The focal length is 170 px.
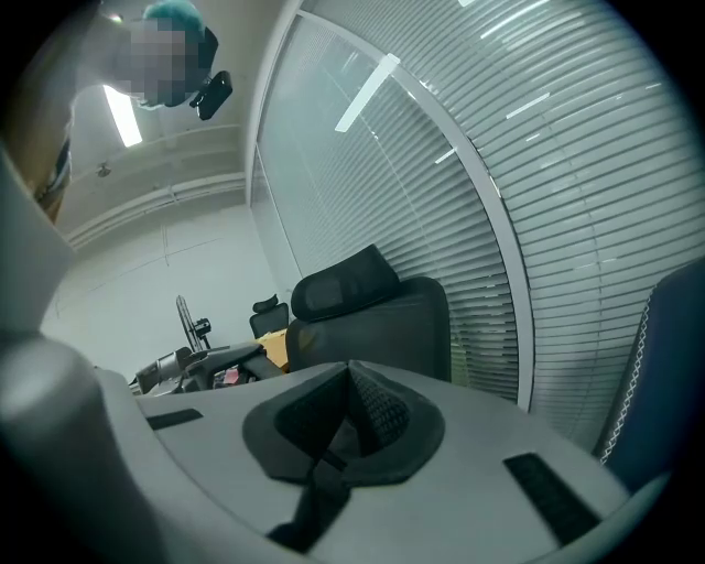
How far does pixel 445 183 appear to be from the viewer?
0.311 metres

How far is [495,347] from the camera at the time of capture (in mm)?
326

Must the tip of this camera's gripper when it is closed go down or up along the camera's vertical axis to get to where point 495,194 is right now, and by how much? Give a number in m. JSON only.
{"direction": "up", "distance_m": 0.205}

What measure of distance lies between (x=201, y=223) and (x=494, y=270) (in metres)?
2.867

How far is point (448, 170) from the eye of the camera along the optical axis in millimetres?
293

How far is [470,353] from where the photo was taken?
1.259 ft

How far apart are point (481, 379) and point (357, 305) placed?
434mm

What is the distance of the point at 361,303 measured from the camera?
1.476ft

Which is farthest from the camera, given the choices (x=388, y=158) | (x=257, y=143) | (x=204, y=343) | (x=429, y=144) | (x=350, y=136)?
(x=204, y=343)

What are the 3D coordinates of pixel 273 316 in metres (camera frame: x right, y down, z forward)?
(-0.852, 0.419, 1.677)

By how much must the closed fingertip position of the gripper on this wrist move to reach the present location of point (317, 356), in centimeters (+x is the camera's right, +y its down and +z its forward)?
(-9.9, 18.6, 36.8)

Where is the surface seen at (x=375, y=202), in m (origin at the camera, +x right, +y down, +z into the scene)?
(0.068, -0.230, 0.478)

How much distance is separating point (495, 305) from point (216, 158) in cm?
310.1

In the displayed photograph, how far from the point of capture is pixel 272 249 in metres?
1.578

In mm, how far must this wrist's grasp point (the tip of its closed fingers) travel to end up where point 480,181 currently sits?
362

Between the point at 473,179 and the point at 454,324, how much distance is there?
0.356 m

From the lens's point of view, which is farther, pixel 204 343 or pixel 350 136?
pixel 204 343

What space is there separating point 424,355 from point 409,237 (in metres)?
0.299

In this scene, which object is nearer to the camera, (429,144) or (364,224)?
(429,144)

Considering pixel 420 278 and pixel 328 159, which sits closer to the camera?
pixel 420 278

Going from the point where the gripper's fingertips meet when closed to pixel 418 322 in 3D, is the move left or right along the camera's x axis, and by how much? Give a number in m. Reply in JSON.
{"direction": "right", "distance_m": 0.157}

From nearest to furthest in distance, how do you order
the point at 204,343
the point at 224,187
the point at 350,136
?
the point at 350,136
the point at 204,343
the point at 224,187

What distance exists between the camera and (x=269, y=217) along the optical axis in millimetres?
1347

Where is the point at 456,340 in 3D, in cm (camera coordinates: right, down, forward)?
(29.5, 17.9, 41.2)

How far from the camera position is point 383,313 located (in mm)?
413

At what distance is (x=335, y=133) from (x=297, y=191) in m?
0.402

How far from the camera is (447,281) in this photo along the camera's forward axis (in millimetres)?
388
